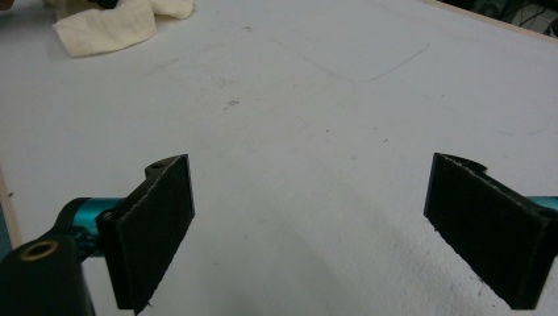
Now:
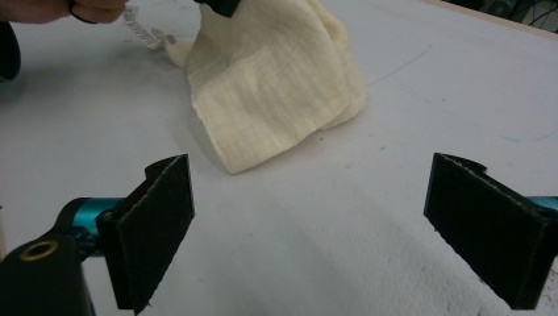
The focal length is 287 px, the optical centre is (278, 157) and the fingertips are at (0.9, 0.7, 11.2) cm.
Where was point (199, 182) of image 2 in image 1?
[200, 177]
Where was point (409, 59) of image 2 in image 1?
[409, 57]
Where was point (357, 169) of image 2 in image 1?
[362, 159]
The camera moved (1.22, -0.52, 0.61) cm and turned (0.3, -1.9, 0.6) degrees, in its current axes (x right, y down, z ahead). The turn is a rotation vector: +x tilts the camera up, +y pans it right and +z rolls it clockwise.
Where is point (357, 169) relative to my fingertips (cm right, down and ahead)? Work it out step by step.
Match in image 1: (362, 159)
Lens distortion: small
Corrected for the turn = (362, 159) rotated by (-0.3, 1.9, -0.6) degrees = (372, 160)
Parallax in x = 372 − 357 = 15 px
Pixels from centre = 372 − 278 = 94 px
Depth = (focal length × move right − pixels from centre × move ahead) ÷ parallax = (287 × 1.22 − 94 × 0.61) ÷ 15 = (350.14 − 57.34) ÷ 15 = 292.8 ÷ 15 = 19.5 cm
Right of the camera = (x − centre x) × depth ÷ focal length = (357 − 278) × 19.5 ÷ 287 = 5.4 cm
Down from the camera = (y − centre y) × depth ÷ focal length = (169 − 157) × 19.5 ÷ 287 = 0.8 cm
Offset = (right, down, depth) − fingertips = (5.4, 0.8, 19.5) − (0.9, 0.7, 11.2) = (4.5, 0.1, 8.3) cm
Would closing now pinch that exact spot? no
